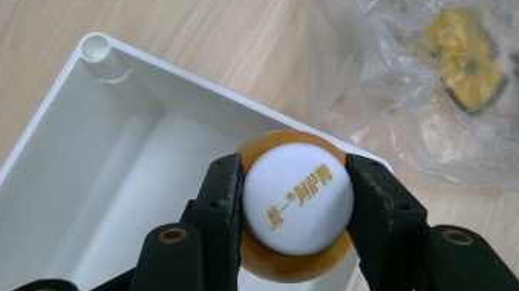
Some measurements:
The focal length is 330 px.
Can you estimate how wide the white cap actually is?
A. 0.030 m
B. 0.014 m
C. 0.003 m
D. 0.007 m
A
What's the distance from my viewpoint to the white cap?
A. 0.054 m
B. 0.091 m
C. 0.032 m
B
